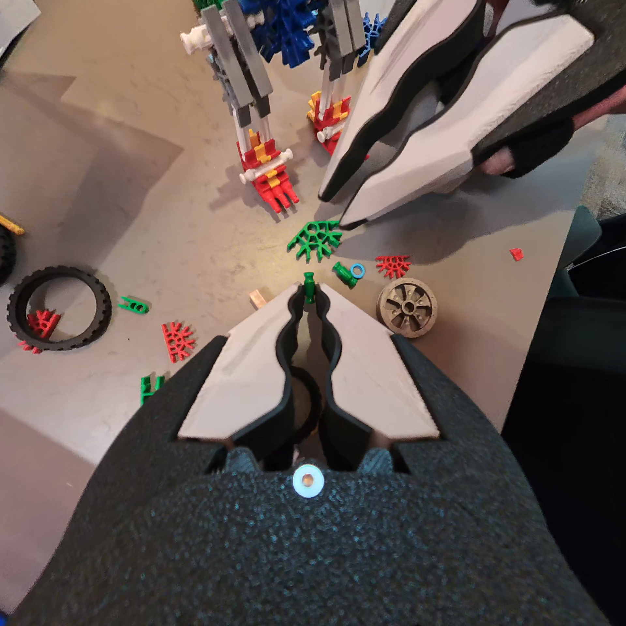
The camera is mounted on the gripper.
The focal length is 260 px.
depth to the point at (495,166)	0.115 metres
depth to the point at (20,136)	0.151 metres
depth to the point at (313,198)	0.170 metres
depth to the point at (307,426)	0.152 metres
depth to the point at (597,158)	1.431 metres
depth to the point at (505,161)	0.113 metres
